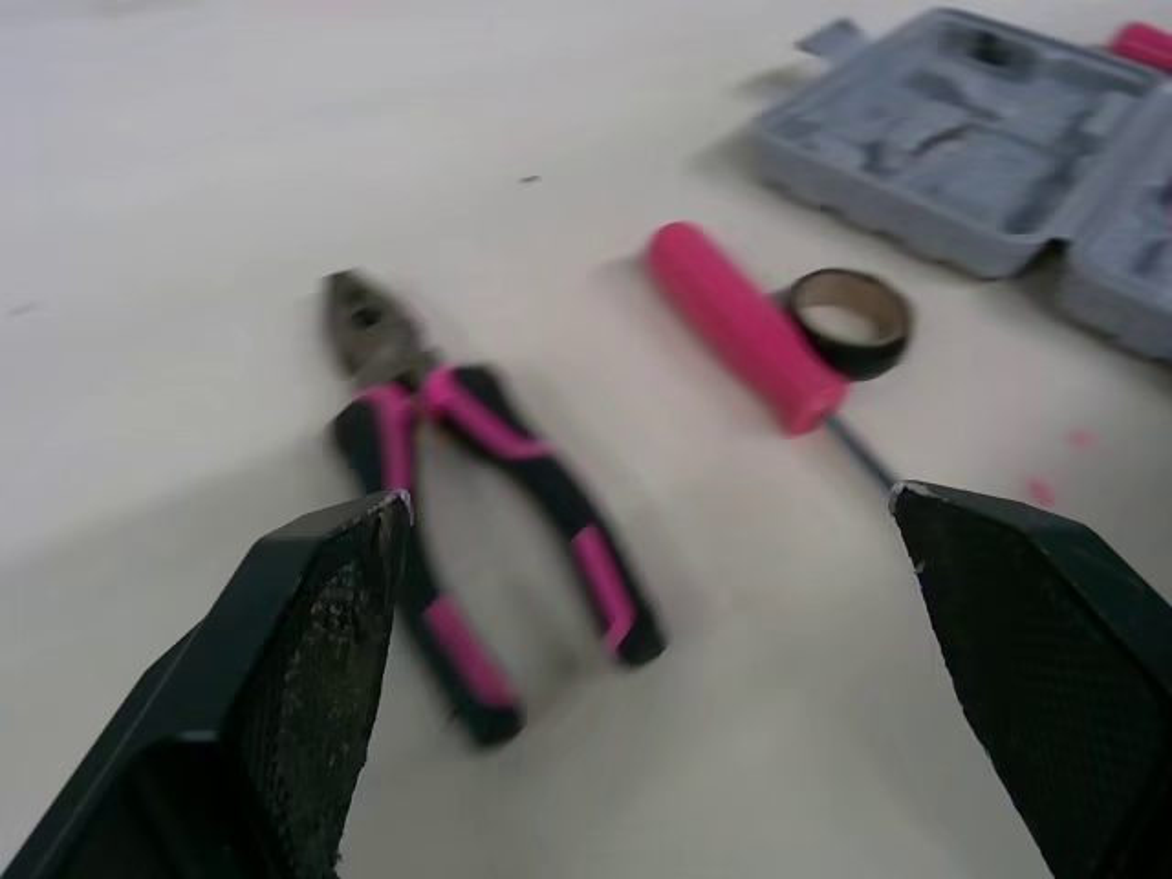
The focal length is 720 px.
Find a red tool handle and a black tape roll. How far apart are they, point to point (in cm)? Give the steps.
Red tool handle: at (722, 303), depth ≈ 21.7 cm
Black tape roll: at (861, 293), depth ≈ 23.0 cm
Gap in the image plane ≈ 4.8 cm
Depth gap = 23.0 - 21.7 = 1.3 cm
Straight-line distance = √(gap in the image plane² + depth gap²) = √(4.8² + 1.3²) = 5.0 cm
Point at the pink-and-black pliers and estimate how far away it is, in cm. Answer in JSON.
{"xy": [405, 385], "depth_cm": 19.4}
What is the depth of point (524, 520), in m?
0.173
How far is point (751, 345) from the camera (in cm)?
20.8
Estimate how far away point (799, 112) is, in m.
0.305
